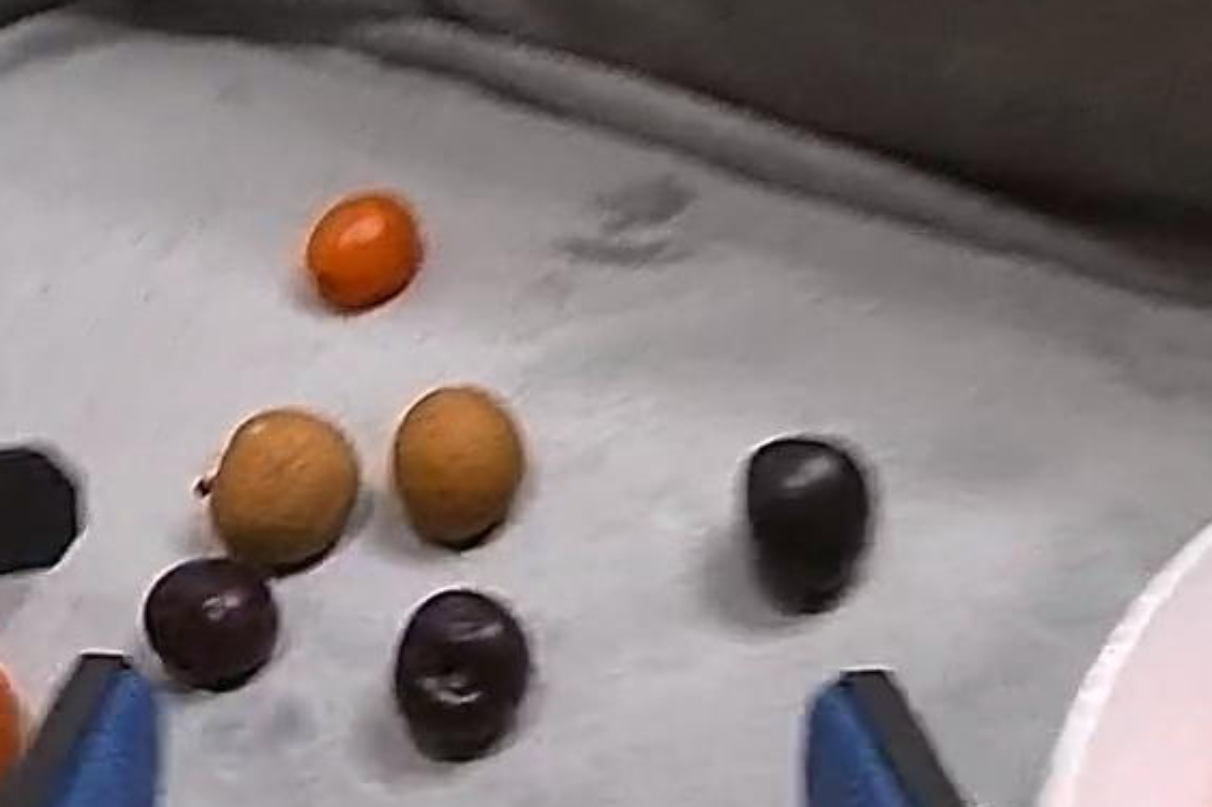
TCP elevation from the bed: 8 cm
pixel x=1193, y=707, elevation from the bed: 2 cm
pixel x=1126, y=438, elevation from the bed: 0 cm
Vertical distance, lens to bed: 19 cm
